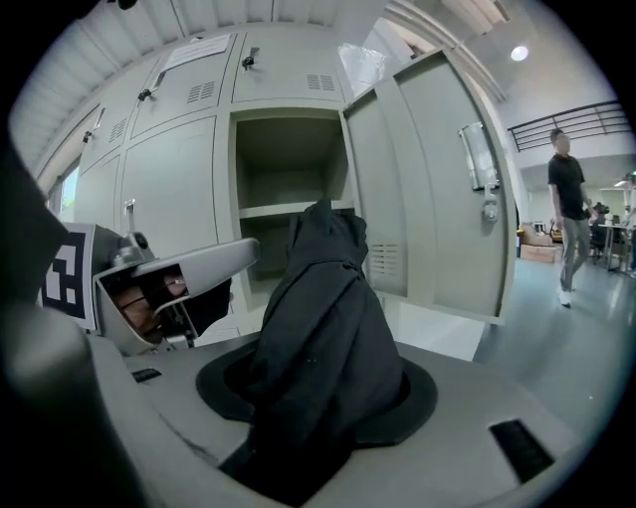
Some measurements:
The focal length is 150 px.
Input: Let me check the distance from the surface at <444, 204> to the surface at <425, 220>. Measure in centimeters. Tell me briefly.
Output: 3.6 cm or so.
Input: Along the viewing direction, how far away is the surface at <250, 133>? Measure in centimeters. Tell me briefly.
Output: Roughly 29.9 cm.
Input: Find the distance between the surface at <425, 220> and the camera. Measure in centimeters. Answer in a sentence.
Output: The depth is 19.4 cm.
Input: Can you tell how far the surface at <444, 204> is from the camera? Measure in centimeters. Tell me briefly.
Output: 16.9 cm, roughly.
